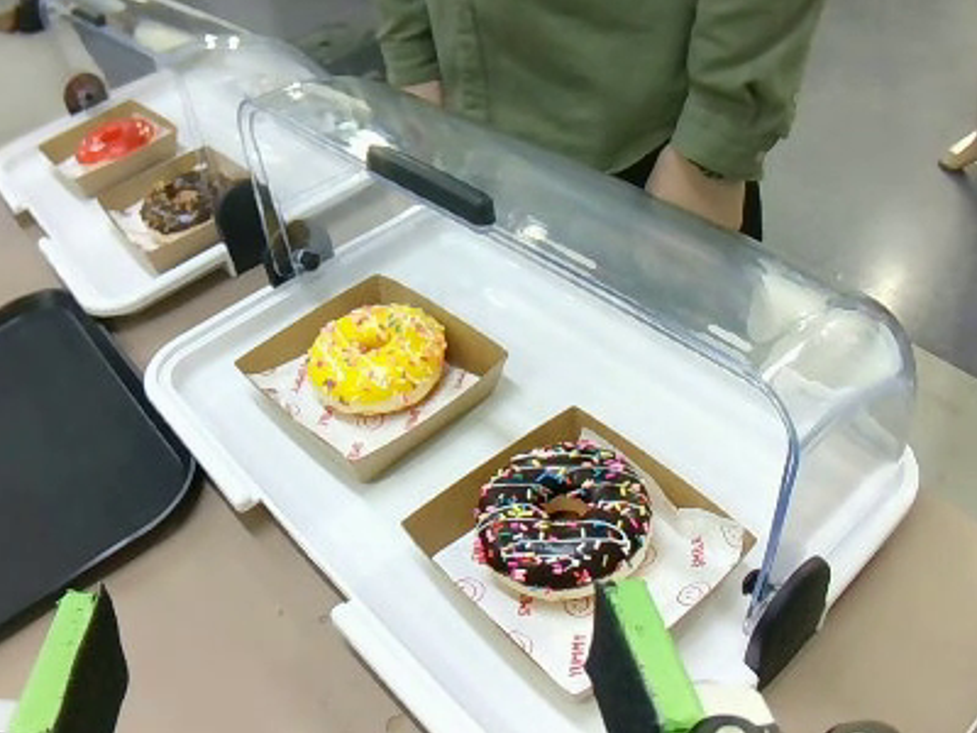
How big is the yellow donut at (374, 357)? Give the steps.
Actual span ~ 9.1 cm
Edges: (308, 359), (443, 359)
Span in the image = 443 - 308 = 135 px
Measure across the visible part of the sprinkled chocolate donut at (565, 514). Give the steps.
Actual span ~ 9.2 cm
Edges: (481, 561), (640, 481)
Span in the image = sqrt((640 - 481)**2 + (561 - 481)**2) = 178 px
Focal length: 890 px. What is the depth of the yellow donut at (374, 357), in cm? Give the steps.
Distance = focal length * actual span / span in the image = 890 * 9.1 / 135 = 60.0 cm
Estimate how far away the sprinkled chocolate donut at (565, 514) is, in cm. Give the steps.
Distance = focal length * actual span / span in the image = 890 * 9.2 / 178 = 46.0 cm
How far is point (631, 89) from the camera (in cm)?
69.2
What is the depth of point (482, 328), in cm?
62.5
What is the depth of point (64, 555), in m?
0.53
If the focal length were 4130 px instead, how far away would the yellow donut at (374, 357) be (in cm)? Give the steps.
Distance = focal length * actual span / span in the image = 4130 * 9.1 / 135 = 278.4 cm
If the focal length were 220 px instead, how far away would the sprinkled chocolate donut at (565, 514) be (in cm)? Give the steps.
Distance = focal length * actual span / span in the image = 220 * 9.2 / 178 = 11.4 cm
